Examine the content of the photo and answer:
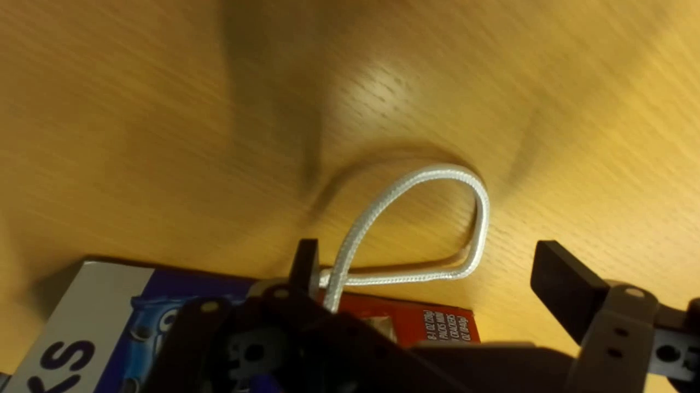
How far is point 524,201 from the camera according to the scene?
0.199 meters

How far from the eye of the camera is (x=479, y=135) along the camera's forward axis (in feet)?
0.573

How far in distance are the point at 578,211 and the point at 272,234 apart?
0.160m

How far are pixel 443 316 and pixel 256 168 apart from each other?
15.1 cm

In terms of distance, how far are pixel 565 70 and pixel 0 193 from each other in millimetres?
275

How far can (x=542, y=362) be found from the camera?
0.090 m

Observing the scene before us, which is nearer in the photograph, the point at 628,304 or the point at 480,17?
the point at 628,304

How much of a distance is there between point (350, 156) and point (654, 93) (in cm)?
12.5

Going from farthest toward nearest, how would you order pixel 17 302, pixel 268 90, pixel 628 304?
pixel 17 302
pixel 268 90
pixel 628 304

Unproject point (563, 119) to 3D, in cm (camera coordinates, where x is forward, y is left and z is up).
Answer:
(16.8, -8.9, 3.3)

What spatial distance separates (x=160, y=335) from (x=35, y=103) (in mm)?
123

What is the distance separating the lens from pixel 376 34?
0.148 meters

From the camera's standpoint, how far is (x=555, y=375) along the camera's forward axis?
3.37 inches

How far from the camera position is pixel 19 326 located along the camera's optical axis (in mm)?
300

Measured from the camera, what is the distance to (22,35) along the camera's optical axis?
0.504ft

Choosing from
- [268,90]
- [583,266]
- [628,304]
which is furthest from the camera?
[268,90]

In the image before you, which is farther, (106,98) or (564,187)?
(564,187)

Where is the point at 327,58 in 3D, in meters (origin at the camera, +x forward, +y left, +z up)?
(0.154, 0.009, 0.054)

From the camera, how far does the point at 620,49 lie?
0.148 m

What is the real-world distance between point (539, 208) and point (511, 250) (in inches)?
1.29

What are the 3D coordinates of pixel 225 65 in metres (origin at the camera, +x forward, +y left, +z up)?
(0.158, 0.050, 0.053)

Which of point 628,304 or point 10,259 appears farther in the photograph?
point 10,259

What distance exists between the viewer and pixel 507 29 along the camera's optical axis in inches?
5.70
